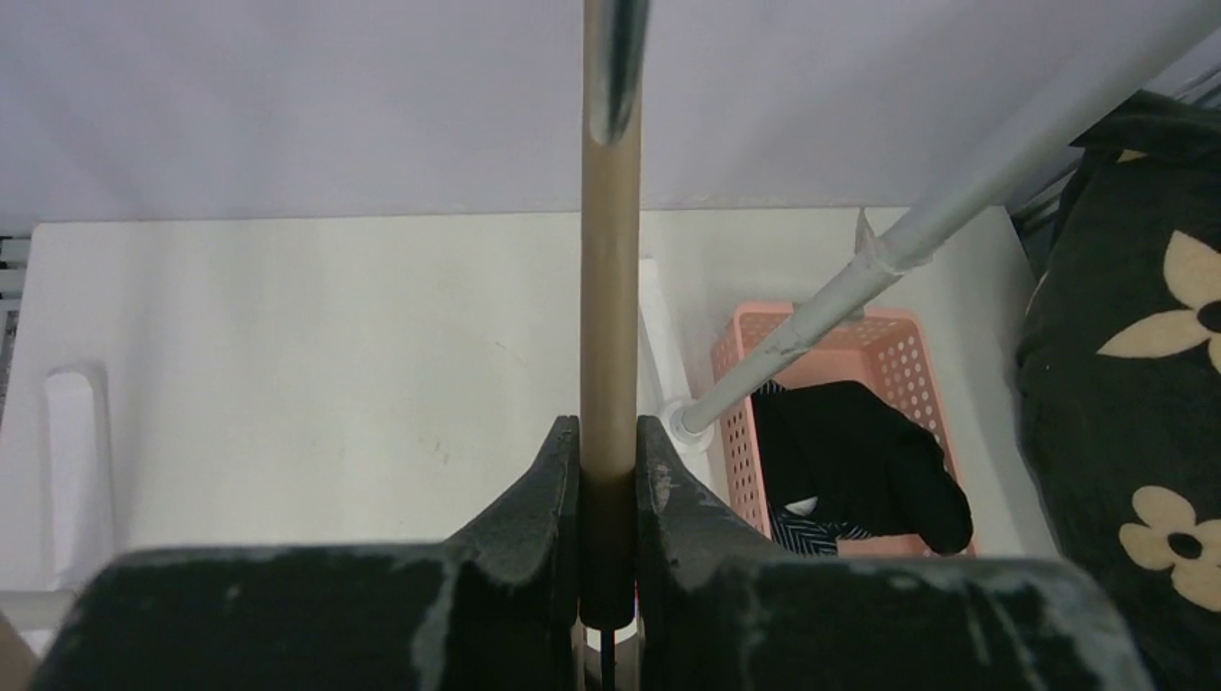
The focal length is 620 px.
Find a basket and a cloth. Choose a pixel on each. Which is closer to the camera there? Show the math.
Basket: pixel (871, 351), depth ~ 69.3 cm
Cloth: pixel (850, 454), depth ~ 54.4 cm
Compare the depths: 54.4 < 69.3
Answer: cloth
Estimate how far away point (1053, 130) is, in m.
0.20
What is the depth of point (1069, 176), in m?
0.79
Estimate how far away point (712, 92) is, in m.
0.55
